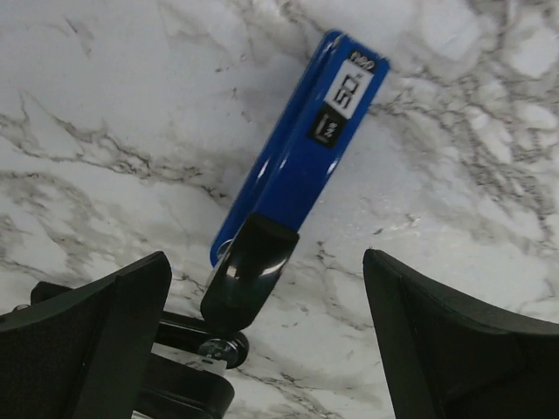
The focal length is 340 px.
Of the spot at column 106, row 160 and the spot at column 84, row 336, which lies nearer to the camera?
the spot at column 84, row 336
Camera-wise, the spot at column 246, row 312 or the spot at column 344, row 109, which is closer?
the spot at column 344, row 109
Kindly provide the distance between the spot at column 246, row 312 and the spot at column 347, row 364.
13.2 centimetres
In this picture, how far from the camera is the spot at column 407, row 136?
18.1 centimetres
